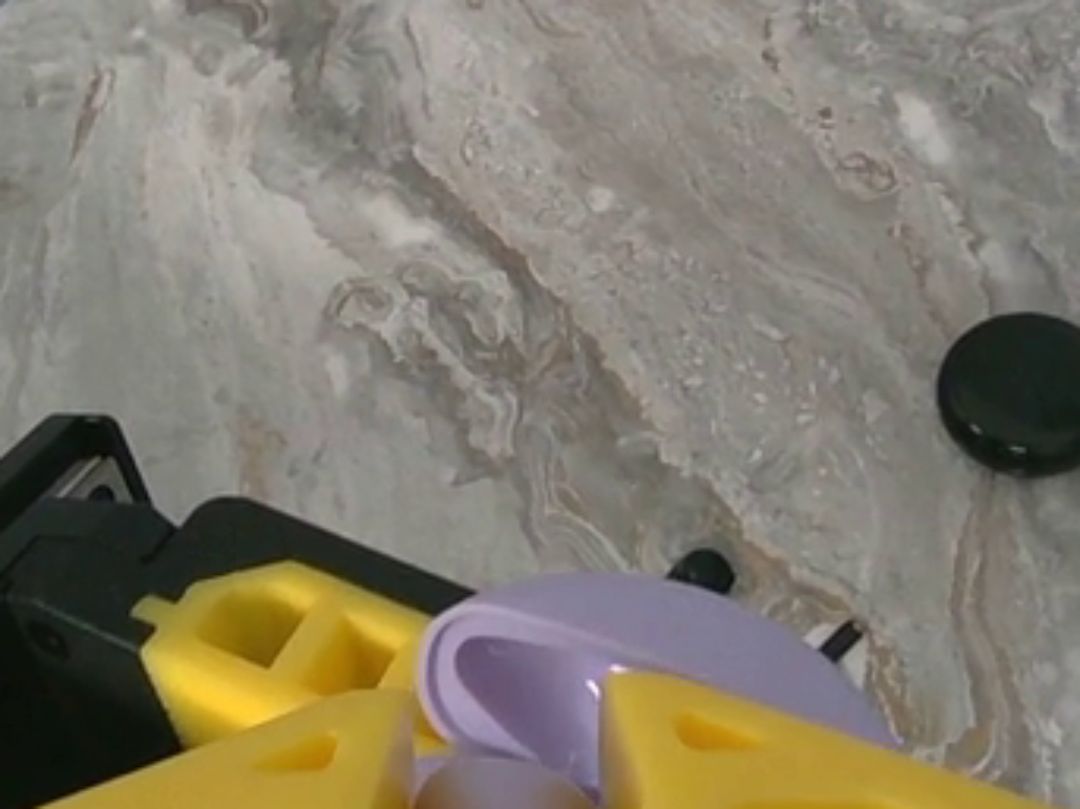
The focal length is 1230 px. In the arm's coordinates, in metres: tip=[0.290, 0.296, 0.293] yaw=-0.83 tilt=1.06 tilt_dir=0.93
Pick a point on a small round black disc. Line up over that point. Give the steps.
Small round black disc: pixel (1031, 398)
Where the gripper would land: (506, 737)
Error right in the image ~ 0.073 m
Error up in the image ~ 0.136 m
Image right, in the arm's axes = (cos(yaw), sin(yaw)) = (cos(-0.83), sin(-0.83)) = (0.675, -0.738)
Image up, in the arm's axes = (-sin(yaw), cos(yaw)) = (0.738, 0.675)
Move = error right * image right + error up * image up = 0.073 * (0.675, -0.738) + 0.136 * (0.738, 0.675) = (0.150, 0.038) m
New position = tip + move = (0.290, 0.296) + (0.150, 0.038) = (0.440, 0.334) m
Distance to move = sqrt(0.150**2 + 0.038**2) = 0.155 m
Lined up before moving (within 0.02 m)? 0.155 >= 0.02, so no
